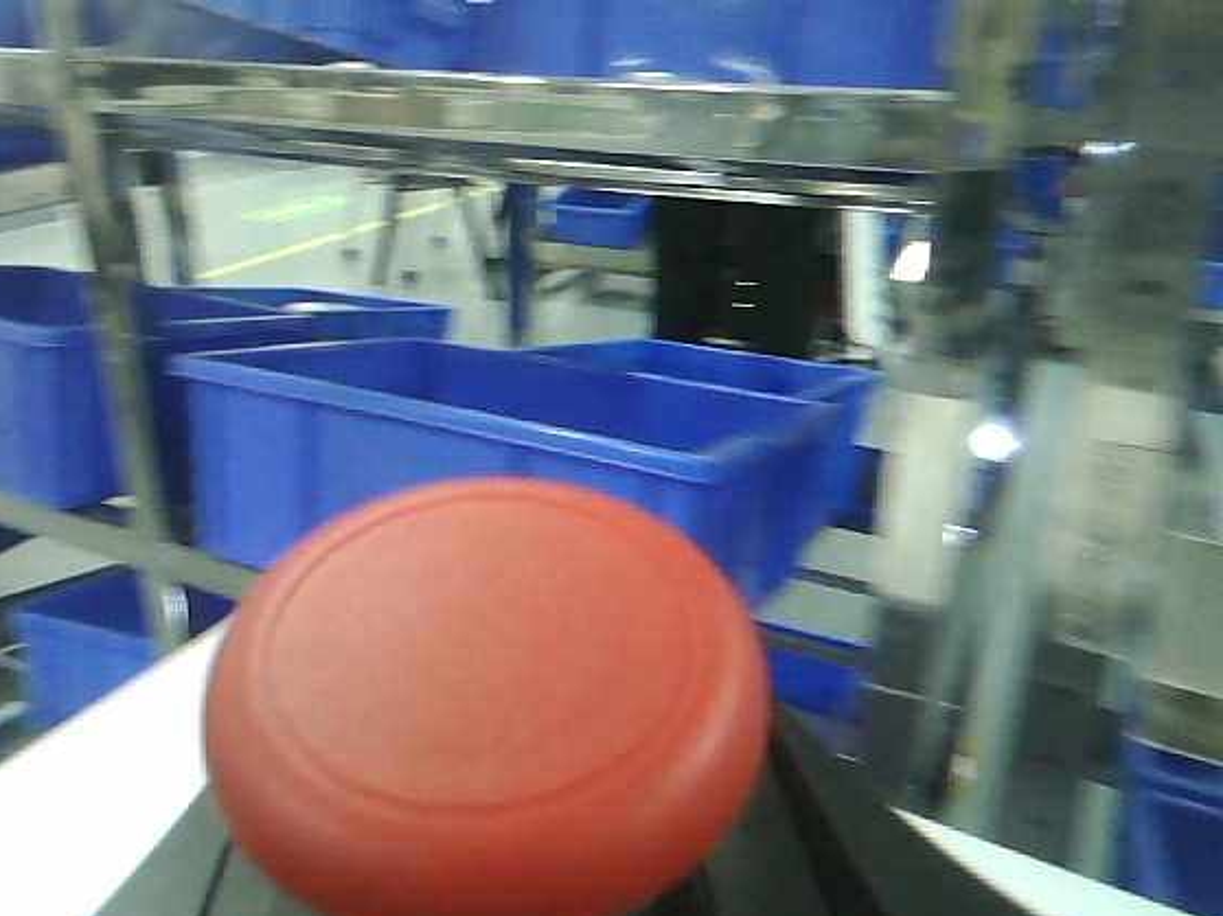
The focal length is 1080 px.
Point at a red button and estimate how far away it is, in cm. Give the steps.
Position in the image: (489, 702)
Edge pixels: (207, 710), (768, 710)
Apparent size = 768 - 207 = 561 px
Actual size: about 4.1 cm
Distance = focal length * actual size / apparent size = 1080 * 4.1 / 561 = 7.9 cm
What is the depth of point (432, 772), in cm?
7.1
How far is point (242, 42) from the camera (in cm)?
95.7
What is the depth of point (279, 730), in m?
0.07
